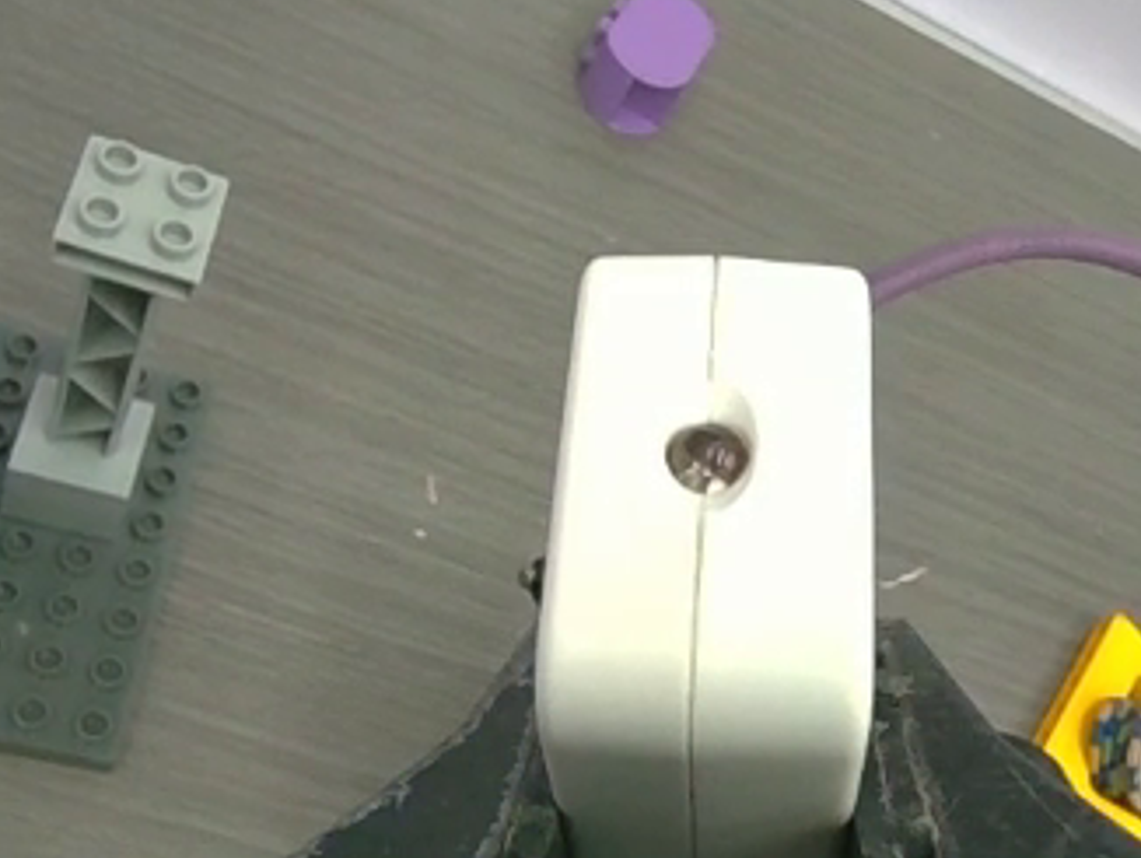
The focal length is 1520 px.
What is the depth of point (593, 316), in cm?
9.8
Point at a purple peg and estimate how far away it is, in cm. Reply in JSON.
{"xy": [645, 57], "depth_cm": 62.0}
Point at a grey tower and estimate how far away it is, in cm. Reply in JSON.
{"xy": [120, 323], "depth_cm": 37.7}
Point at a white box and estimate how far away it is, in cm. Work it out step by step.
Pixel: (708, 502)
Endpoints: (533, 707), (869, 707)
Apparent size = 869 - 533 = 336 px
Physical size ≈ 2.0 cm
Depth = focal length · physical size / apparent size = 1520 · 2.0 / 336 = 9.0 cm
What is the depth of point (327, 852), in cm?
9.0
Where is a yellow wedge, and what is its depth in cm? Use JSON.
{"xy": [1118, 726], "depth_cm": 56.5}
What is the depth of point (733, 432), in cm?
9.4
